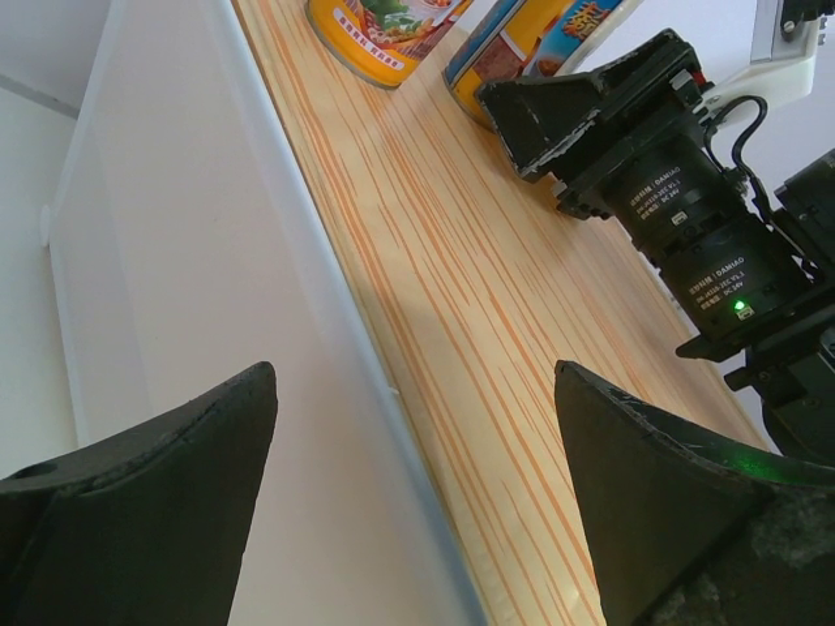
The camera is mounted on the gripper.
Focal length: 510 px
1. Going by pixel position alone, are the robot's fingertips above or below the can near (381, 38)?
Below.
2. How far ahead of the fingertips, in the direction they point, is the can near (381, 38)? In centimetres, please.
Roughly 18.1 centimetres.
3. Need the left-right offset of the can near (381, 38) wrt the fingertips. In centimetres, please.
Left 1.6 centimetres.
